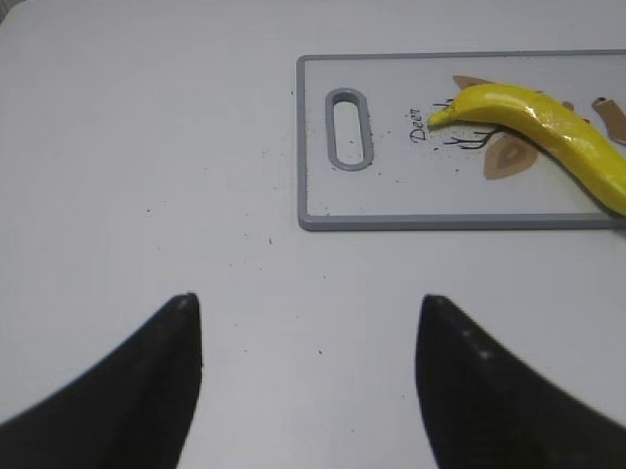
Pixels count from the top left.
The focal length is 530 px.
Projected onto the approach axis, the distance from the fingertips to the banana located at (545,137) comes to 13 inches.
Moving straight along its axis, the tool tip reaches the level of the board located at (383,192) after 12 inches.
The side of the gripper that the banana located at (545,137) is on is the right.
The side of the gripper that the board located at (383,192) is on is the right.
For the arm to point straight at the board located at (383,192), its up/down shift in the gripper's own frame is 3 inches down.
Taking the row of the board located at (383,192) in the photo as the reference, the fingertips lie below it.
